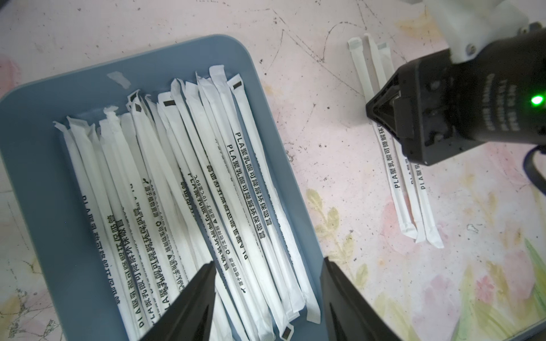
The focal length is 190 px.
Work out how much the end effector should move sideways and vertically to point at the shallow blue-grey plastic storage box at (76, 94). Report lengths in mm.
154 left, 68 up

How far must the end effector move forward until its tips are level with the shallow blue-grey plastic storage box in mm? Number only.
98

